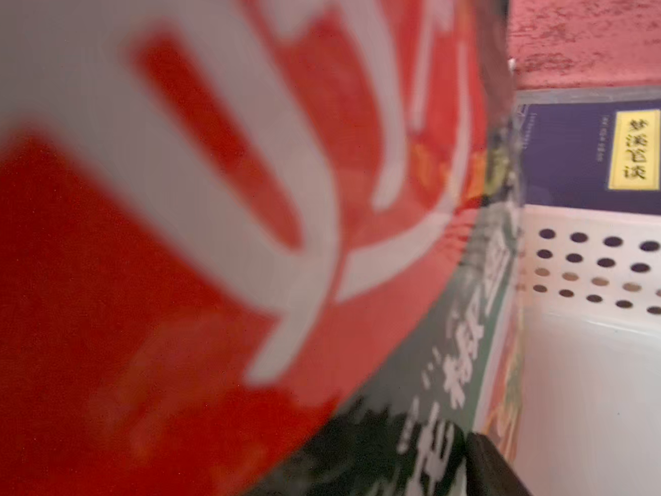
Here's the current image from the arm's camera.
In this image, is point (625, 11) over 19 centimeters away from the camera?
Yes
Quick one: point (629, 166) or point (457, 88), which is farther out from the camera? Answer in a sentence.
Point (629, 166) sits farther back.
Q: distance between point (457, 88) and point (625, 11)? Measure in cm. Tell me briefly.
Estimated: 36.6 centimeters.
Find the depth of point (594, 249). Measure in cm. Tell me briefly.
15.3 centimeters or so.
